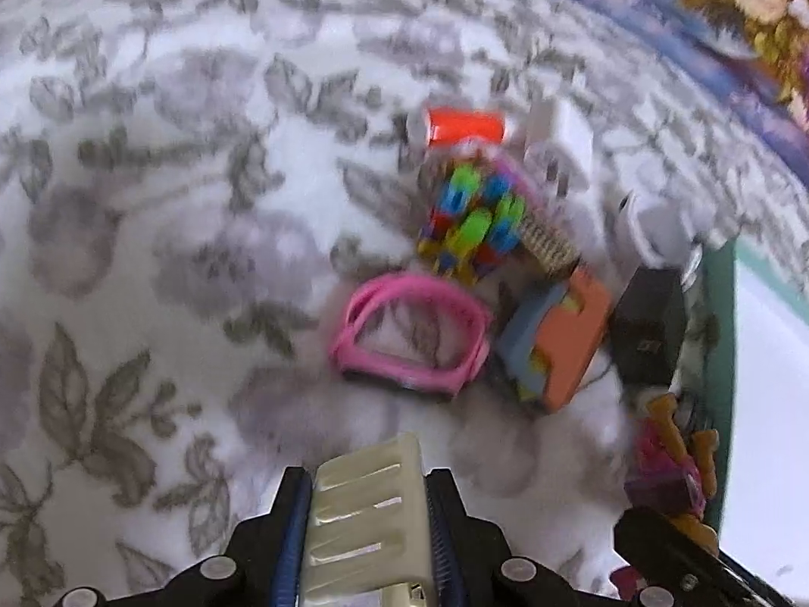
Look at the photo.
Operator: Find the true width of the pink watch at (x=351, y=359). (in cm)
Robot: 6.1
